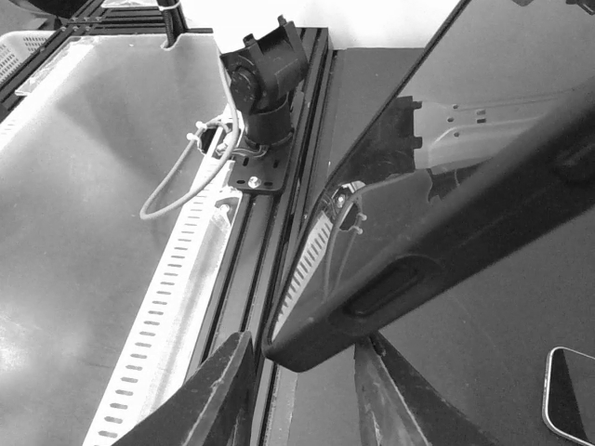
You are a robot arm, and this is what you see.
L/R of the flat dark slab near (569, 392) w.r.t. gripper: Right
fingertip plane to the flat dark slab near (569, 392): 134 mm
